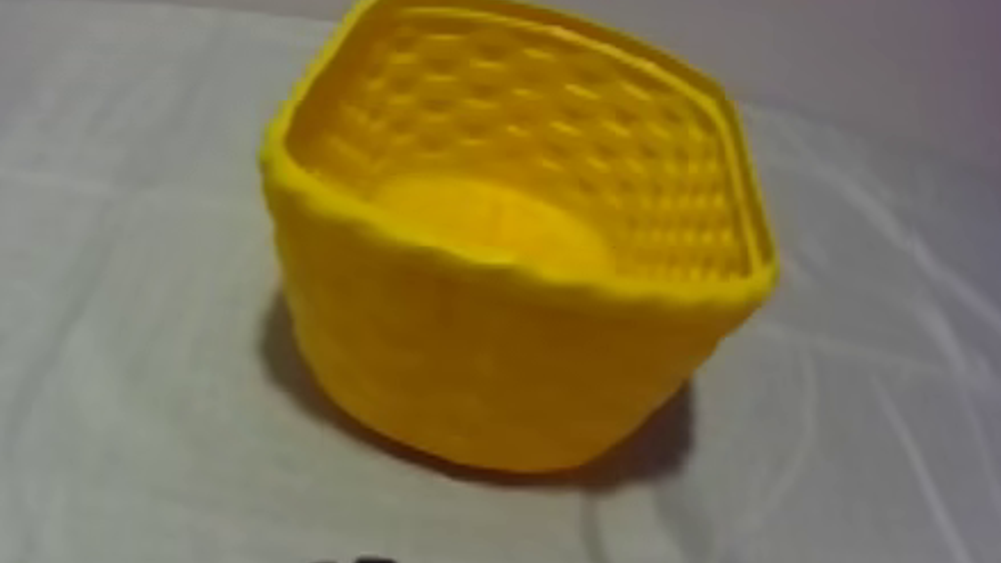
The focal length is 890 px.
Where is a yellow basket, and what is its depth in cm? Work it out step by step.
Location: (516, 313)
Edge pixels: (264, 153), (742, 318)
Apparent size = √((742 - 264)² + (318 - 153)²) = 506 px
Physical size ≈ 16.4 cm
Distance = focal length · physical size / apparent size = 890 · 16.4 / 506 = 28.8 cm
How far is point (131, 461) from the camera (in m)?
0.319
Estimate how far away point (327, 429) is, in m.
0.344
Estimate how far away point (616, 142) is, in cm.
43.0
